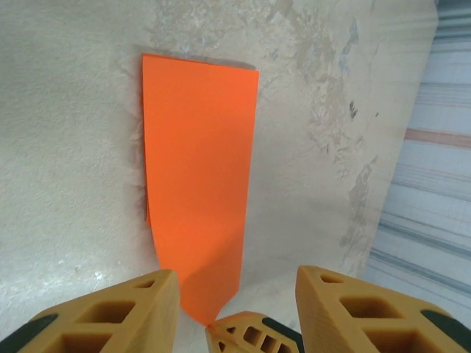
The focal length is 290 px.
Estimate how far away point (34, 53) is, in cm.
11.9
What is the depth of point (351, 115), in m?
0.38
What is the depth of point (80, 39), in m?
0.13
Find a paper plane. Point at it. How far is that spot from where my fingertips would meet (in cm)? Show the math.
Where the fingertips would meet: at (235, 279), depth ≈ 9.4 cm
Paper plane: at (199, 169), depth ≈ 19.7 cm
Forward = object depth − fingertip depth = 19.7 − 9.4 = 10.3 cm
Right of the fingertips ≈ -2.4 cm
Down from the fingertips ≈ -3.8 cm
Total distance = √(forward² + right² + down²) = √(10.3² + (-2.4)² + (-3.8)²) = 11.2 cm
